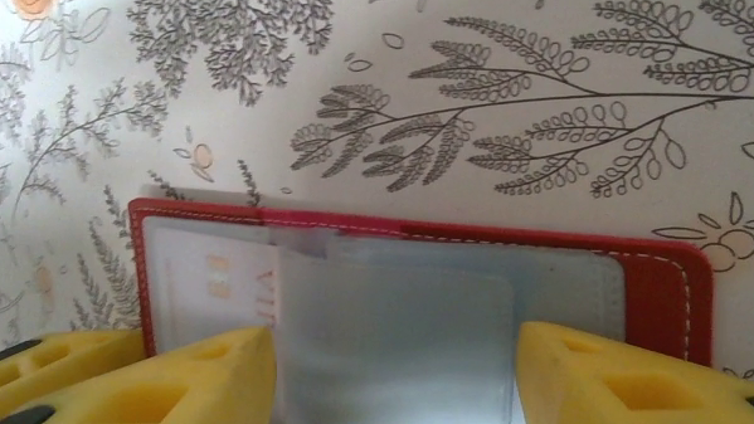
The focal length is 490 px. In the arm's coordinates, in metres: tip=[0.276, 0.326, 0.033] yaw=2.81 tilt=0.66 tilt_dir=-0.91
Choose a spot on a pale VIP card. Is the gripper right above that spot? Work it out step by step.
Pale VIP card: at (213, 284)
Spot straight below the gripper: (431, 321)
Error right in the image ≈ -0.066 m
Error up in the image ≈ -0.002 m
Image right, in the arm's axes = (cos(yaw), sin(yaw)) = (cos(2.81), sin(2.81)) = (-0.946, 0.326)
Image up, in the arm's axes = (-sin(yaw), cos(yaw)) = (-0.326, -0.946)
Move = error right × image right + error up × image up = -0.066 × (-0.946, 0.326) + (-0.002) × (-0.326, -0.946) = (0.063, -0.020) m
New position = tip + move = (0.276, 0.326) + (0.063, -0.020) = (0.339, 0.306) m
Distance to move = √(0.063² + (-0.020)²) = 0.066 m
Lined up (within 0.02 m)? 0.066 ≥ 0.02, so no
